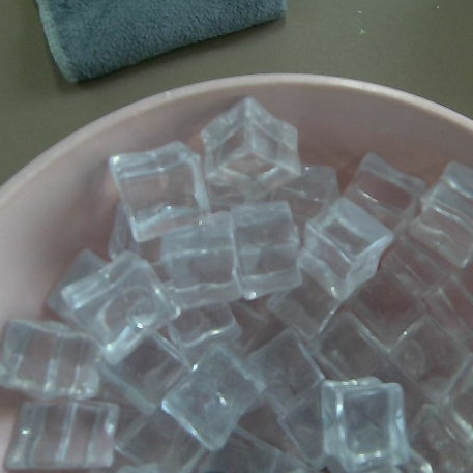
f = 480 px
1. need width of the ice seen at x=158, y=182
Reply in plain English.
Width-wise, the ice seen at x=158, y=182 comes in at 1.0 inches.
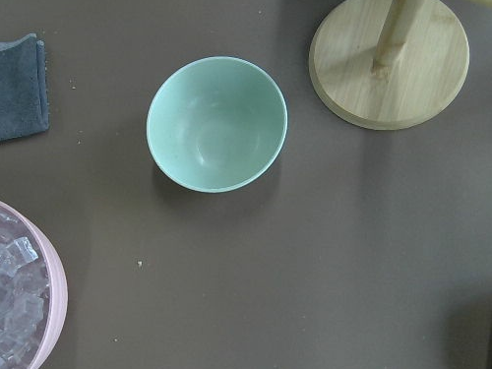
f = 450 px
2. need width of the pale green bowl seen at x=218, y=114
Reply in plain English.
Width-wise, the pale green bowl seen at x=218, y=114 comes in at 5.3 inches.
